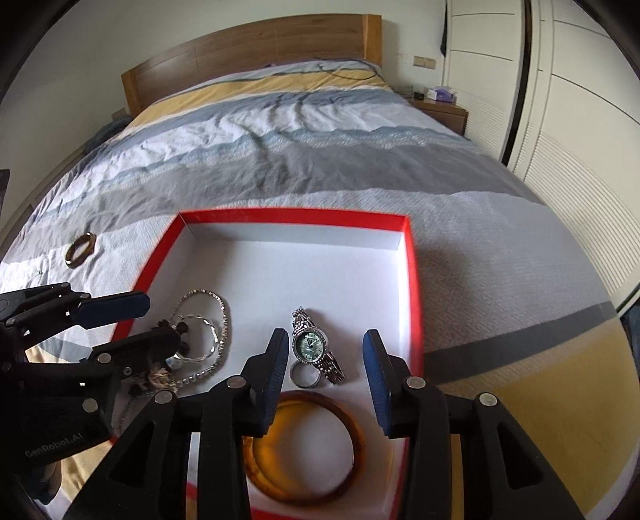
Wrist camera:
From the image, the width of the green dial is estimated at 1.8 centimetres.
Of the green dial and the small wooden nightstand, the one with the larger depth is the small wooden nightstand.
